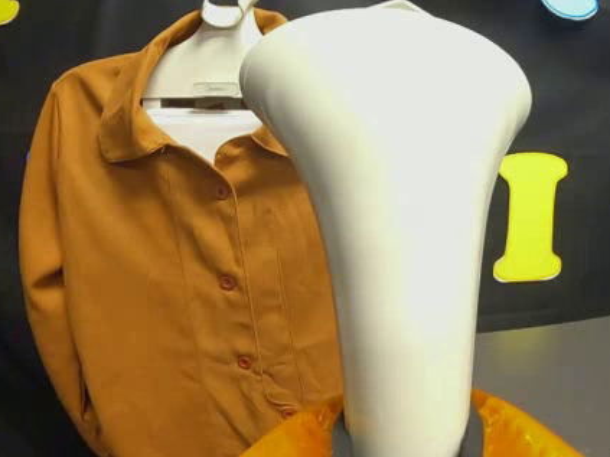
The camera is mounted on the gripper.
The camera is separated from the garment steamer at pixel (x=395, y=228) by 4.0in.
The z-distance from the camera to the orange shirt at pixel (x=170, y=284) is 17.7in.
Along the optical axis, the spot at (x=175, y=424) is offset behind the spot at (x=441, y=134) by 14.3in.
Relative to the camera, the spot at (x=574, y=157) sits at a depth of 34.5in.
The spot at (x=273, y=294) has a depth from the camera of 17.8in.
